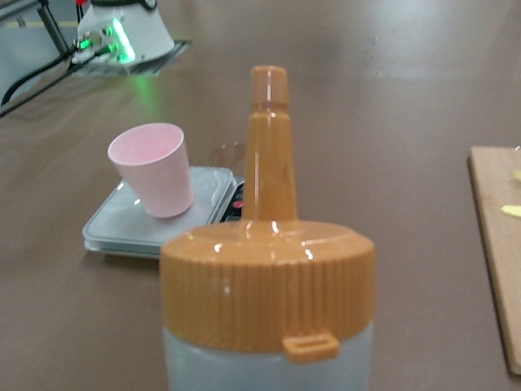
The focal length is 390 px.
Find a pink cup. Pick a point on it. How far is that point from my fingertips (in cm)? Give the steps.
Where the fingertips would meet: pixel (286, 381), depth: about 16.4 cm
Pink cup: pixel (150, 175), depth: about 38.2 cm
Ahead = object depth - fingertip depth = 38.2 - 16.4 = 21.8 cm
Right of the fingertips: about -14.9 cm
Down from the fingertips: about -12.5 cm
Distance = sqrt(ahead^2 + right^2 + down^2) = sqrt(21.8^2 + (-14.9)^2 + (-12.5)^2) = 29.2 cm
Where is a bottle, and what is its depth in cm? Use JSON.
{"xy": [270, 289], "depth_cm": 6.8}
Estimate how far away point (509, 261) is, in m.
0.398
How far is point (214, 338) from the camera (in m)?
0.070
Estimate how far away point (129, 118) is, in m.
0.691
